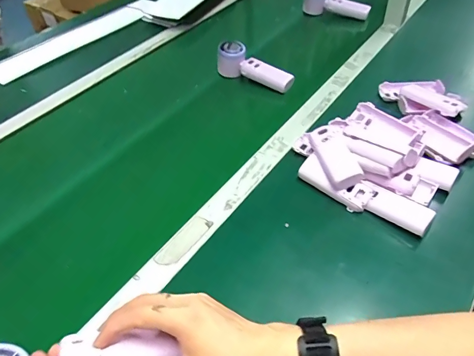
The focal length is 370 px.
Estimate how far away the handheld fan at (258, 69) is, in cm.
75.7
